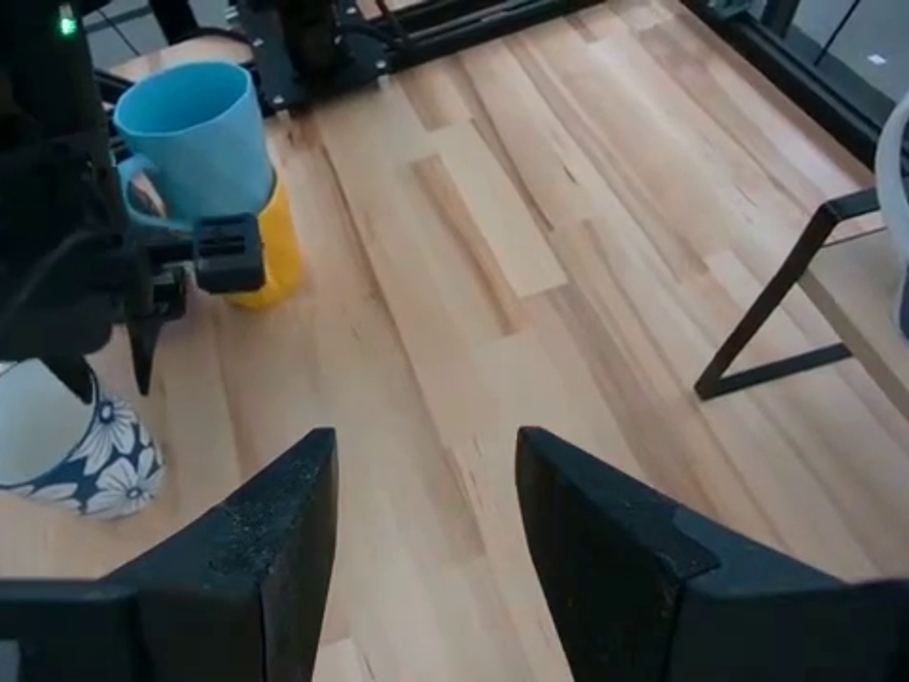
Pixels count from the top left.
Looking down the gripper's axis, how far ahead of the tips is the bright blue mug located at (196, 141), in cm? 28.6cm.
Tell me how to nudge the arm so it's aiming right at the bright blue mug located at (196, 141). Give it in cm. Left by 11.6cm and up by 4.1cm.
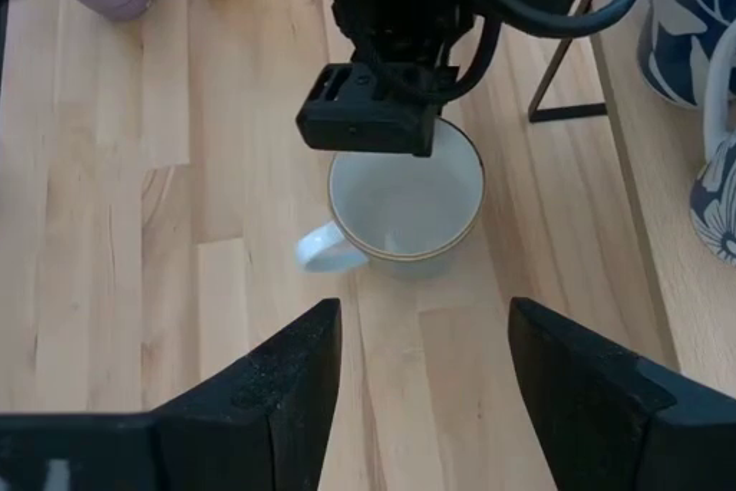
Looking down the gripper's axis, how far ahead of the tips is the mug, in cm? 16.4cm.
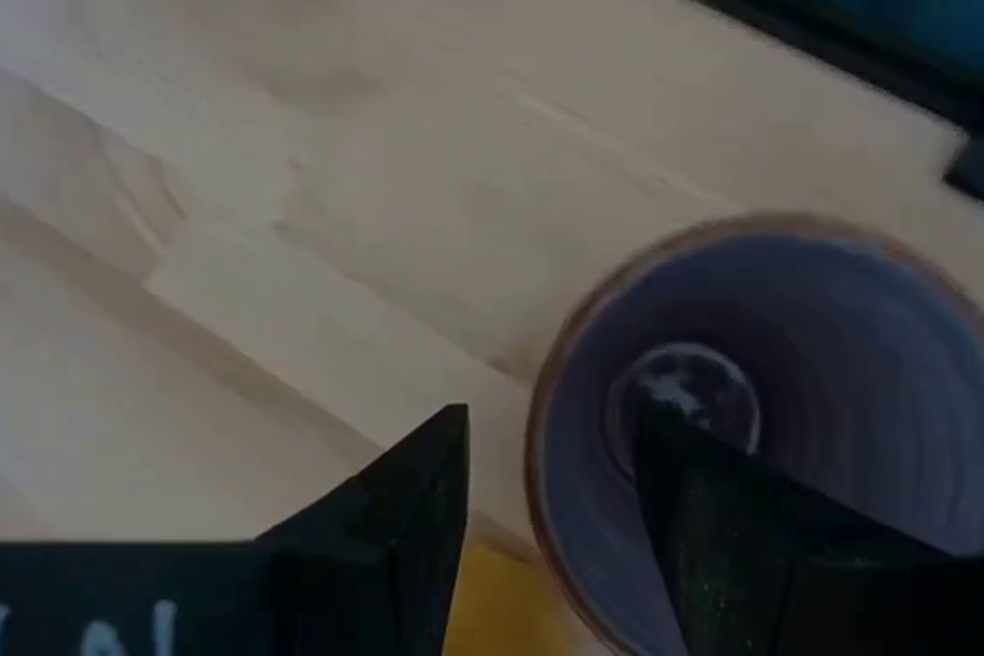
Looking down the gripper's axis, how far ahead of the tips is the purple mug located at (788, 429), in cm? 2.0cm.
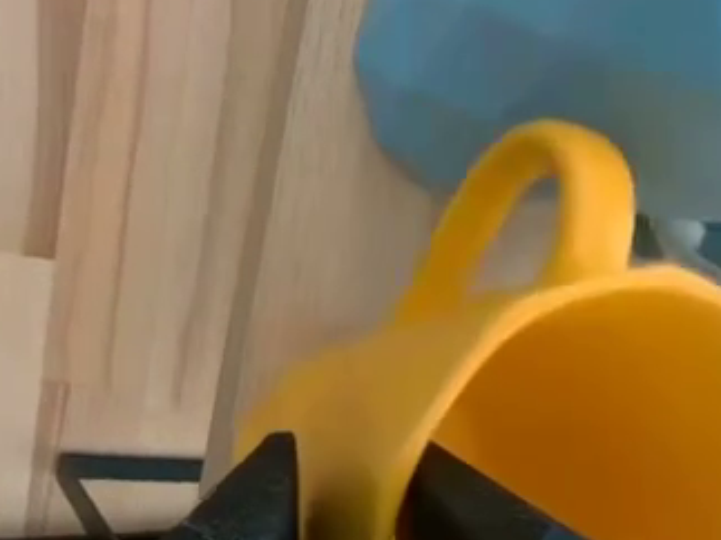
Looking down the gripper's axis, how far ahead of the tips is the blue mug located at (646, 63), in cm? 4.3cm.
